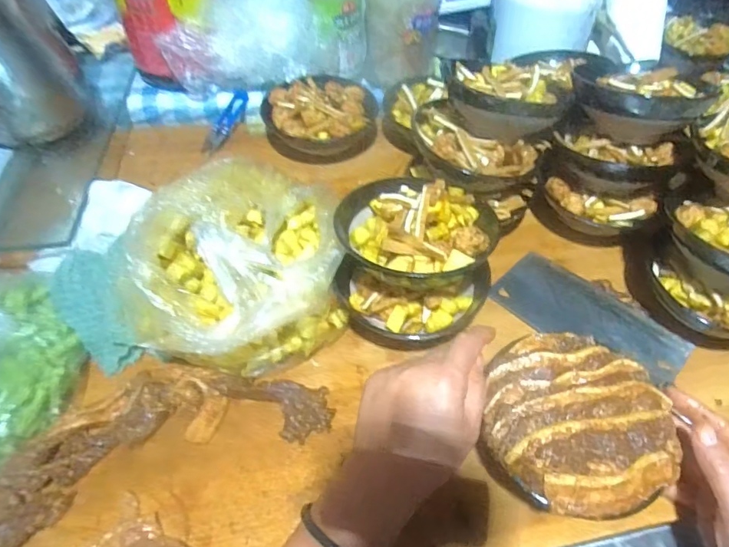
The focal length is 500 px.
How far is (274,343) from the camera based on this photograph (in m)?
0.404

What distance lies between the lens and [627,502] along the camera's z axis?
0.934 feet

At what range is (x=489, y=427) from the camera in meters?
0.324

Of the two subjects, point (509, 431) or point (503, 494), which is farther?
point (503, 494)

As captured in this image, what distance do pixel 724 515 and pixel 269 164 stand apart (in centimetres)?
48.4

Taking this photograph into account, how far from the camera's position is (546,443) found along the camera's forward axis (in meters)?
0.296

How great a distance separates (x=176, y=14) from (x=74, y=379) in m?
0.409

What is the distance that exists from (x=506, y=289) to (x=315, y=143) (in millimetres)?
277

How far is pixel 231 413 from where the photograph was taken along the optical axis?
0.403 m

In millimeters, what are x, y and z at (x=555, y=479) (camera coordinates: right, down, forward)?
(114, 122, 290)

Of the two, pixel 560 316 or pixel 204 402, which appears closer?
pixel 204 402

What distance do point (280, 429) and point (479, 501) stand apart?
0.511ft

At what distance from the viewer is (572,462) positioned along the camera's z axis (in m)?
0.292

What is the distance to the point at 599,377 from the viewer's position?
1.081ft

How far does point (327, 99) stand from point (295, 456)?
1.324 ft

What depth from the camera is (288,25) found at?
0.641 meters

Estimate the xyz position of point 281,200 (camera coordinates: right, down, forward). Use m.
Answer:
(-0.078, -0.071, 0.496)

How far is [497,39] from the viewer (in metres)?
0.654

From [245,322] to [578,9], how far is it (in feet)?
1.840

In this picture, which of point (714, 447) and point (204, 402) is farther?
point (204, 402)

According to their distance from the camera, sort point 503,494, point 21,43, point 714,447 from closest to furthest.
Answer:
point 714,447
point 503,494
point 21,43

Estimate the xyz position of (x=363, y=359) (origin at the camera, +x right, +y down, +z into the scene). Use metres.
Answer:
(0.001, 0.073, 0.435)

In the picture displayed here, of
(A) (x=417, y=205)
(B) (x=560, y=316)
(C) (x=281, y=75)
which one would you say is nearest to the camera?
(A) (x=417, y=205)
